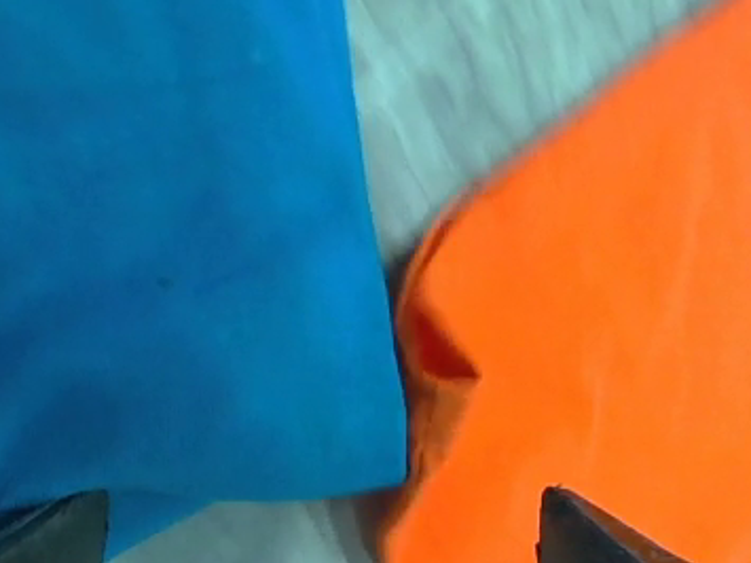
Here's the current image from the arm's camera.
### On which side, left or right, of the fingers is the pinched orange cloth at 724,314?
Right.

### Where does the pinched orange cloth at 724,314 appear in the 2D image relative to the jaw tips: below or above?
In the 2D image, the pinched orange cloth at 724,314 is above the jaw tips.

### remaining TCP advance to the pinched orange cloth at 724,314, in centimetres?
13.3 centimetres in the pointing direction.

